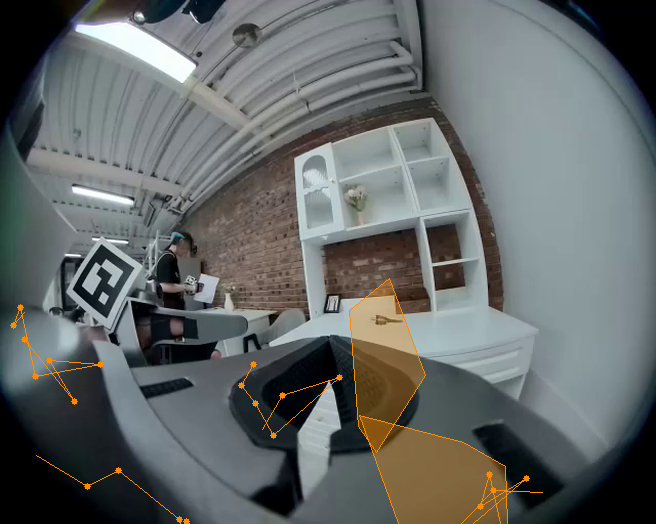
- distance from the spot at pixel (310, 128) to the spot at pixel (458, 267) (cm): 194
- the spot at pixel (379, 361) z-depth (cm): 7
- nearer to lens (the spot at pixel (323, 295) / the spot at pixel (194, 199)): spot at pixel (323, 295)
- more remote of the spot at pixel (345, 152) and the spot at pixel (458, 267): spot at pixel (345, 152)
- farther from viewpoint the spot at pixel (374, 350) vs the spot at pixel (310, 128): spot at pixel (310, 128)
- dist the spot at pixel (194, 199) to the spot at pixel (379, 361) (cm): 361
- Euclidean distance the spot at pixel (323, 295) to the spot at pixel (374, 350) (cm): 107
